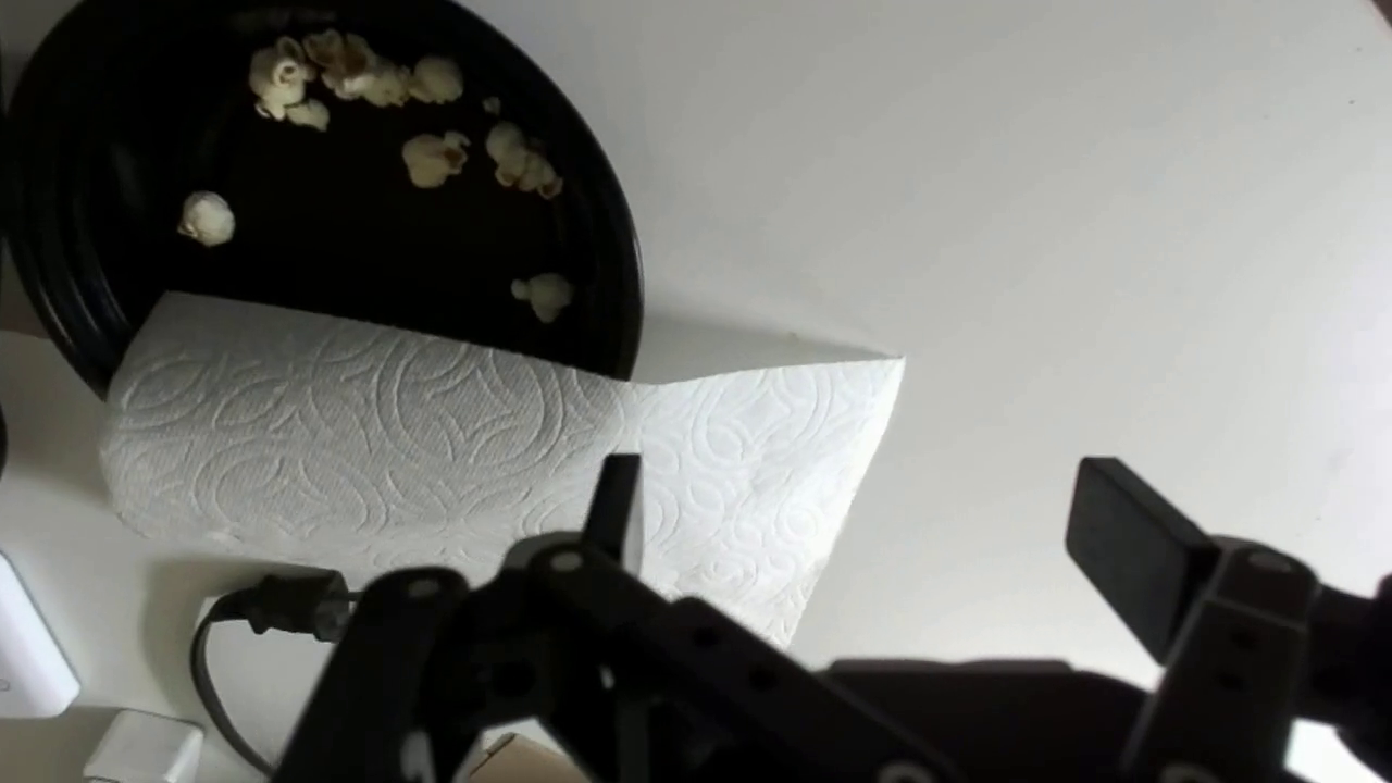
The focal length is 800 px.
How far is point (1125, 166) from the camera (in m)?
0.271
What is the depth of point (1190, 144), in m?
0.268
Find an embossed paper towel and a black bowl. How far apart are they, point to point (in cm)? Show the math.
Embossed paper towel: pixel (370, 436), depth ≈ 25.7 cm
Black bowl: pixel (349, 233), depth ≈ 27.5 cm
Offset across the image ≈ 7.1 cm
Depth offset = 27.5 - 25.7 = 1.8 cm
Total distance = √(offset across the image² + depth offset²) = √(7.1² + 1.8²) = 7.3 cm
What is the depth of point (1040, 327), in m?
0.304
